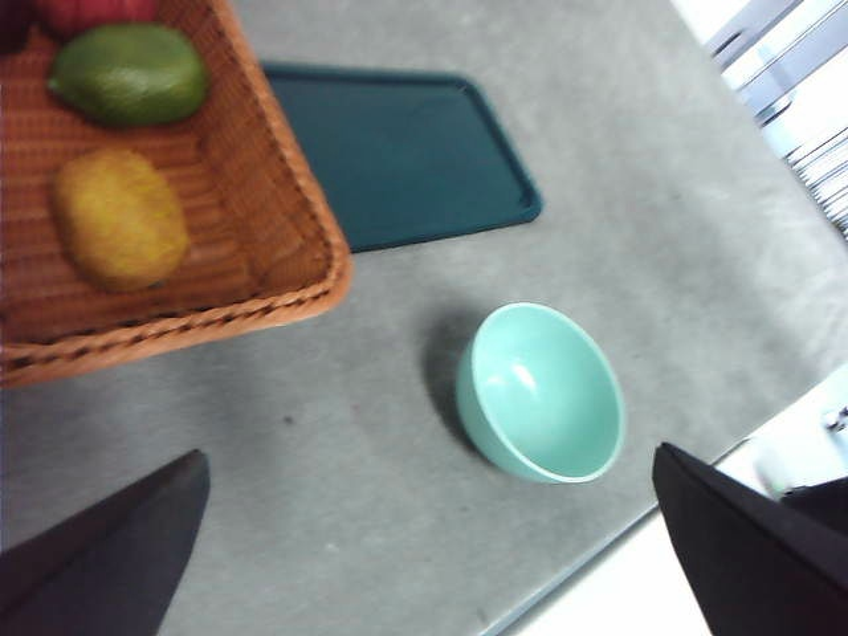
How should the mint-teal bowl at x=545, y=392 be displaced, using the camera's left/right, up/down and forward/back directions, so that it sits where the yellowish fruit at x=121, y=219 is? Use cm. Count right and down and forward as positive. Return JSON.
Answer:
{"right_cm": -23.2, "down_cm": -10.2, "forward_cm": -14.5}
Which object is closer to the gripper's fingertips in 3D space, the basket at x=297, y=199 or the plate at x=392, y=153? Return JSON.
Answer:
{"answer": "basket"}
